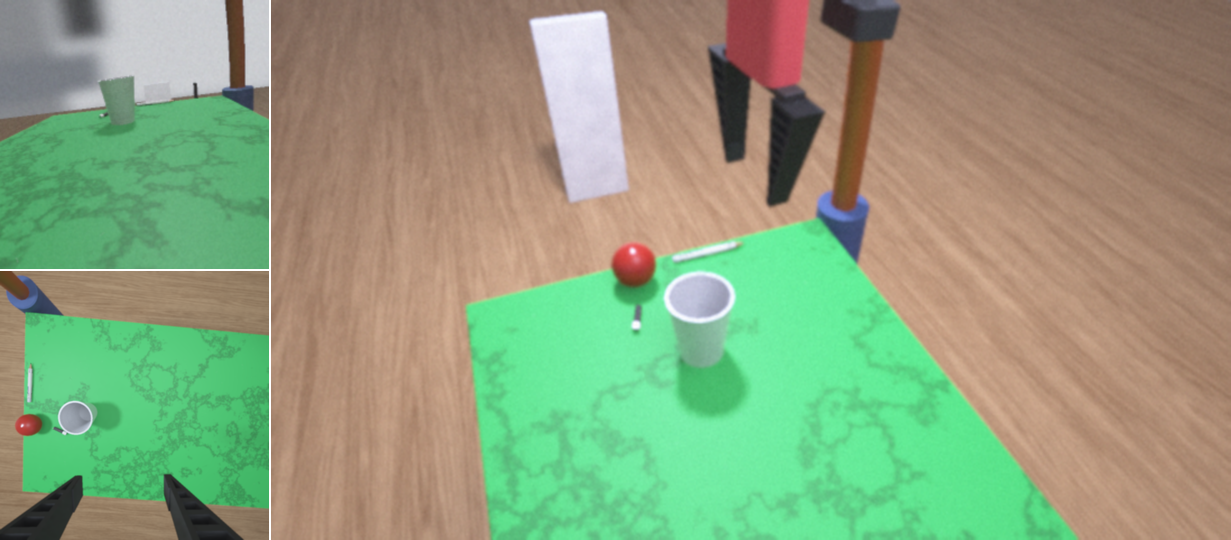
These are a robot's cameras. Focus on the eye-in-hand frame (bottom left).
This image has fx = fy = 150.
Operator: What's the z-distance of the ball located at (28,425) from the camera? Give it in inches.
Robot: I'd say 16.3 in.
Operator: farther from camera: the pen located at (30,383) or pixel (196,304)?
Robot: The more distant is pixel (196,304).
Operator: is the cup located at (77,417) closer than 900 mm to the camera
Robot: yes
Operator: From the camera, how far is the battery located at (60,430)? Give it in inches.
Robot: 18.4 in or so.
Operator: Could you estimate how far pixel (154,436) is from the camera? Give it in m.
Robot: Somewhere near 0.484 m.
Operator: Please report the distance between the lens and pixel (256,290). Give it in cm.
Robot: 107.4 cm from the camera.
